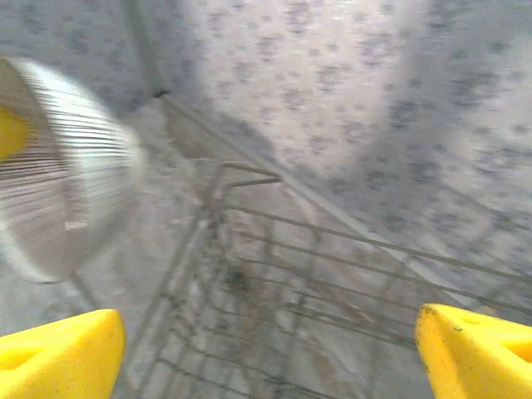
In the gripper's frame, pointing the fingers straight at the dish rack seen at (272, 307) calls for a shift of 0.008 m to the right and 0.287 m down.
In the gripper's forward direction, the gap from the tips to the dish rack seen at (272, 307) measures 0.309 m.
